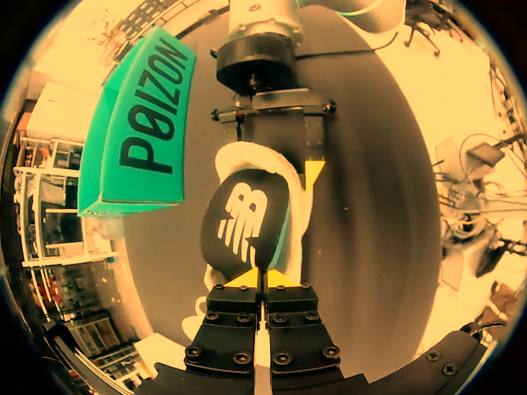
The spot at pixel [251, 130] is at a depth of 246 mm.
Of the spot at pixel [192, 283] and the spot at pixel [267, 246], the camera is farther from the spot at pixel [192, 283].
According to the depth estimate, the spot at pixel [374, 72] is 178 mm from the camera.
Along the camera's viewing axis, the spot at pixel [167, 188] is 257 mm out.
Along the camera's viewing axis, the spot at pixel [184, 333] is 298 mm out.
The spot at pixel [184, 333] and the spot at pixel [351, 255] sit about 405 mm from each other.
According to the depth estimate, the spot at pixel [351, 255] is 193 mm from the camera.
